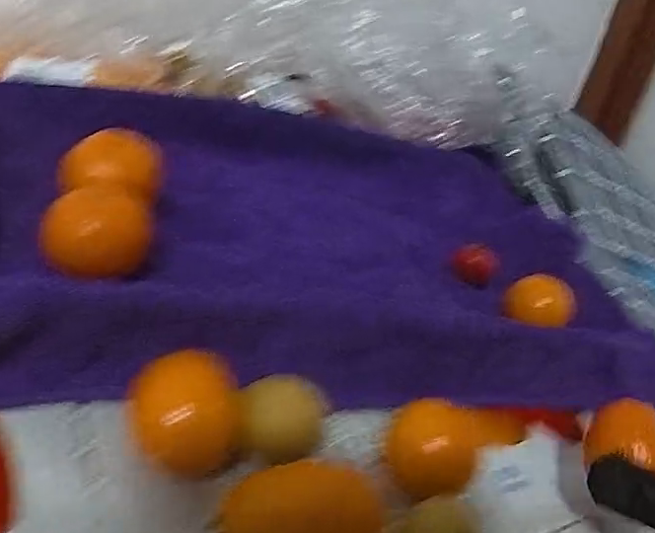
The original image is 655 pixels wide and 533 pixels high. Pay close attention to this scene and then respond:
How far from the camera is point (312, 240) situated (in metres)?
0.302

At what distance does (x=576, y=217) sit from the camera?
0.426 m

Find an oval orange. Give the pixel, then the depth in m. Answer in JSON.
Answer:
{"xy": [298, 519], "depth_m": 0.131}

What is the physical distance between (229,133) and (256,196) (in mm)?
56

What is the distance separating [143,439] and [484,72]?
40.3 centimetres

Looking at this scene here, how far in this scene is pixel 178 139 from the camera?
1.115ft

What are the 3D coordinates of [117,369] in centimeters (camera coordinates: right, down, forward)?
(-6.2, 2.9, 16.9)

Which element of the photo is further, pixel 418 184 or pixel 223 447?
pixel 418 184

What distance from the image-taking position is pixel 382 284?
0.288 m

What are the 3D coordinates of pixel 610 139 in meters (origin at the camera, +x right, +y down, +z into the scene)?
(0.375, -0.185, 0.737)

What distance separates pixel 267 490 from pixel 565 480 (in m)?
0.146

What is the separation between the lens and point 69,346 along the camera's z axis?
16.0 cm

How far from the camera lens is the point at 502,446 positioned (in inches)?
8.96

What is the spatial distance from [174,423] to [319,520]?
0.045m

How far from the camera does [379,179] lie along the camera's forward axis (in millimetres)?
400

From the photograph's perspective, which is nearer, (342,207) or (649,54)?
(342,207)

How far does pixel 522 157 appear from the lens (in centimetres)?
47.6

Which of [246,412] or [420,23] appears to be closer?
[246,412]
